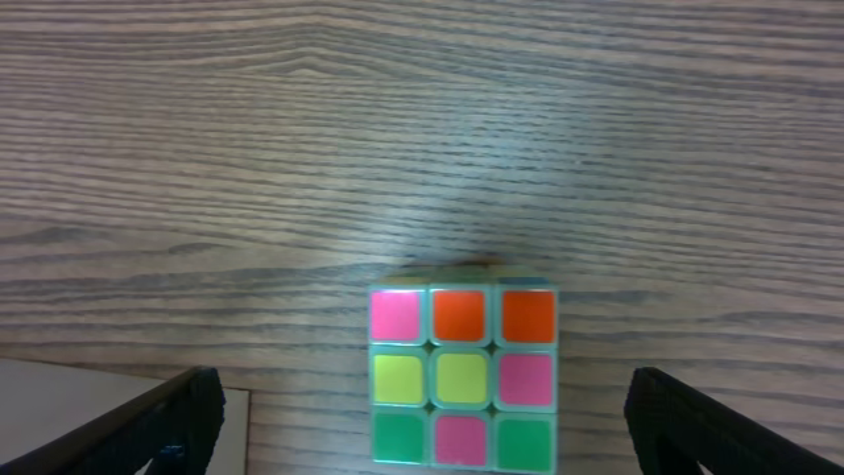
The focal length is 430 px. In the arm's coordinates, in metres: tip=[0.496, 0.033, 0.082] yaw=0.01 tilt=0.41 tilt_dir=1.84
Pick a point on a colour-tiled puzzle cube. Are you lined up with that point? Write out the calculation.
Colour-tiled puzzle cube: at (462, 317)
Where the gripper would land: (430, 351)
Gap right in the picture ≈ 0.010 m
Gap up in the picture ≈ 0.010 m
Picture right, in the arm's axes = (cos(yaw), sin(yaw)) = (cos(0.01), sin(0.01)) = (1.000, 0.010)
Picture up, in the arm's axes = (-sin(yaw), cos(yaw)) = (-0.010, 1.000)
Move = gap right * picture right + gap up * picture up = 0.010 * (1.000, 0.010) + 0.010 * (-0.010, 1.000) = (0.010, 0.010) m
New position = tip + move = (0.496, 0.033) + (0.010, 0.010) = (0.506, 0.043) m
Distance to move = sqrt(0.010^2 + 0.010^2) = 0.014 m
Lined up (within 0.02 m)? 0.014 < 0.02, so yes
